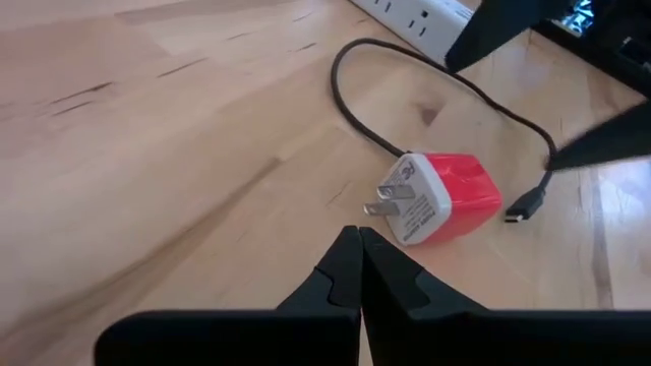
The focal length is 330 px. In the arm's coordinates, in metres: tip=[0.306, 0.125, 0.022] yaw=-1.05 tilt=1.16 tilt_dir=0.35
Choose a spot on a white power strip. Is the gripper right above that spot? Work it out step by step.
White power strip: at (428, 21)
Going straight down, the gripper lands at: (333, 277)
Error right in the picture ≈ 0.077 m
Error up in the picture ≈ 0.241 m
Picture right, in the arm's axes = (cos(yaw), sin(yaw)) = (cos(-1.05), sin(-1.05)) = (0.498, -0.867)
Picture up, in the arm's axes = (-sin(yaw), cos(yaw)) = (0.867, 0.498)
Move = error right * picture right + error up * picture up = 0.077 * (0.498, -0.867) + 0.241 * (0.867, 0.498) = (0.247, 0.053) m
Goal = tip + move = (0.306, 0.125) + (0.247, 0.053) = (0.553, 0.178) m
Distance to move = sqrt(0.247^2 + 0.053^2) = 0.253 m
Lined up (within 0.02 m)? 0.253 >= 0.02, so no
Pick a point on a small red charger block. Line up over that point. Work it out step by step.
Small red charger block: at (455, 201)
Going straight down, the gripper lands at: (333, 277)
Error right in the picture ≈ 0.038 m
Error up in the picture ≈ 0.023 m
Picture right, in the arm's axes = (cos(yaw), sin(yaw)) = (cos(-1.05), sin(-1.05)) = (0.498, -0.867)
Picture up, in the arm's axes = (-sin(yaw), cos(yaw)) = (0.867, 0.498)
Move = error right * picture right + error up * picture up = 0.038 * (0.498, -0.867) + 0.023 * (0.867, 0.498) = (0.039, -0.021) m
Goal = tip + move = (0.306, 0.125) + (0.039, -0.021) = (0.345, 0.104) m
Distance to move = sqrt(0.039^2 + (-0.021)^2) = 0.044 m
Lined up to begin with (within 0.02 m)? 0.044 >= 0.02, so no
